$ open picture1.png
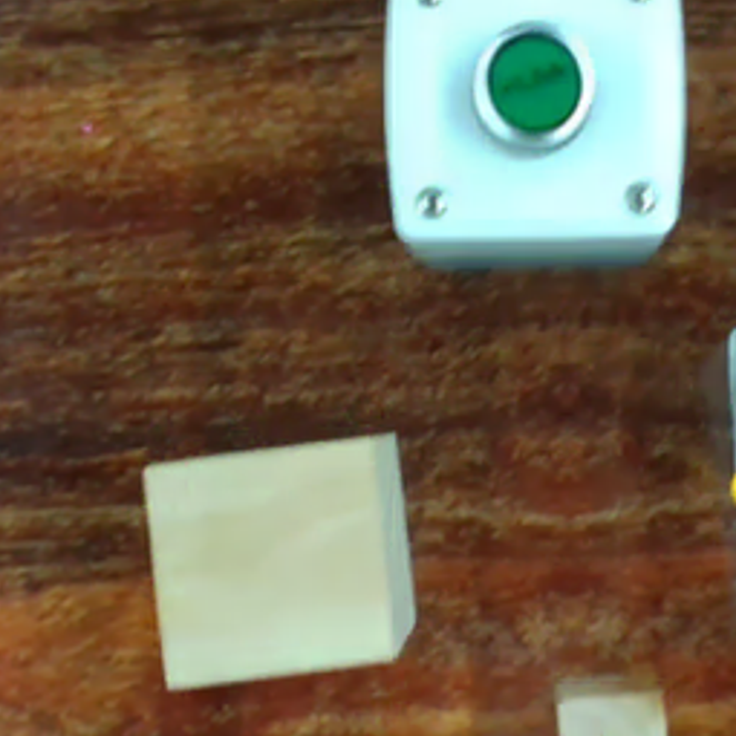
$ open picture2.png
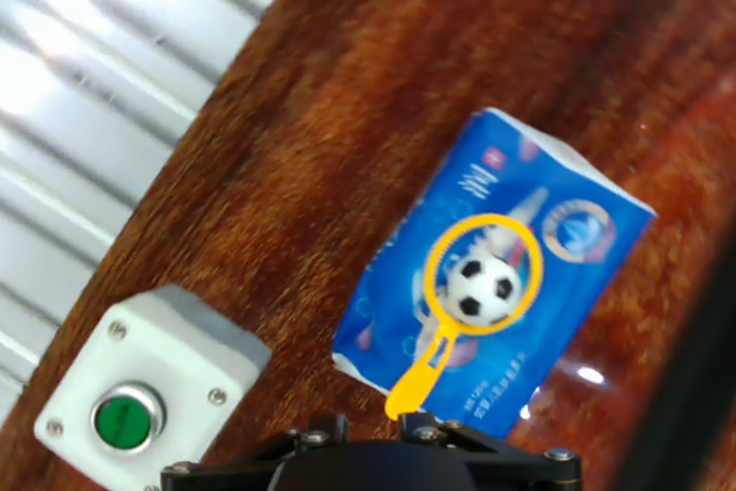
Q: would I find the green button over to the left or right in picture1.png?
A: right
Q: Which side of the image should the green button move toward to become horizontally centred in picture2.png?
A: right
